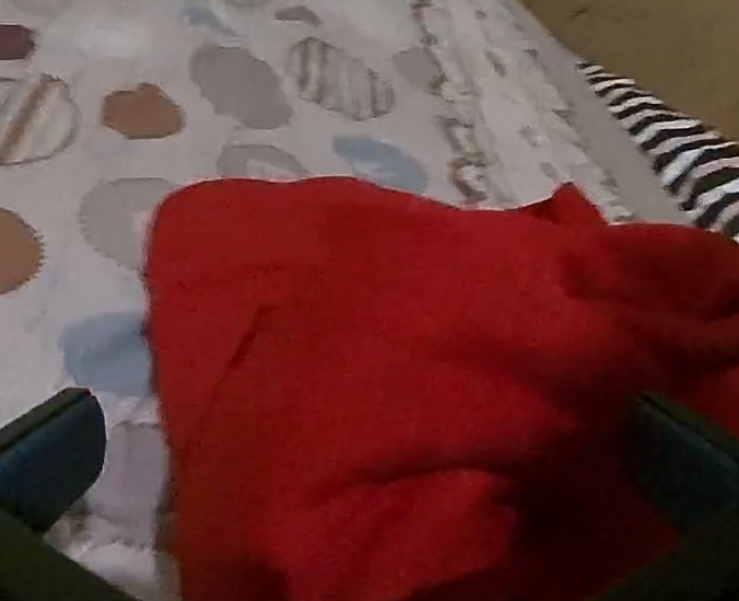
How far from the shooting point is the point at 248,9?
1.775 ft

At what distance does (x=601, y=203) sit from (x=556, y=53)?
286 mm

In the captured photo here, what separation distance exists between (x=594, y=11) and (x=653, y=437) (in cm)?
128.1

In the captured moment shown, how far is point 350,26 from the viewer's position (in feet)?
1.949

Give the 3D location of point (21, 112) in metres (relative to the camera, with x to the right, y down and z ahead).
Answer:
(-0.178, -0.092, 0.378)

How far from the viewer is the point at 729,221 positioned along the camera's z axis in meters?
0.679

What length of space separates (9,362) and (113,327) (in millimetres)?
46

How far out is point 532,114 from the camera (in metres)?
0.604

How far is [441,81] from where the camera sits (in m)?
0.598

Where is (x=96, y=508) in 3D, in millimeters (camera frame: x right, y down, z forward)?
(-85, 67, 240)

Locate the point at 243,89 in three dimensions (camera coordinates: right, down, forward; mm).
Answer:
(-77, -126, 474)

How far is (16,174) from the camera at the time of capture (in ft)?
1.134

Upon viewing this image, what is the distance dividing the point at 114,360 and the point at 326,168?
0.213 metres

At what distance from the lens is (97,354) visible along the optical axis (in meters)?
0.285

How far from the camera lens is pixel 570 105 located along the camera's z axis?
65.4 centimetres

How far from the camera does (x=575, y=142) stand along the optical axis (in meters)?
0.598

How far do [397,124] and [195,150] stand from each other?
0.170 m
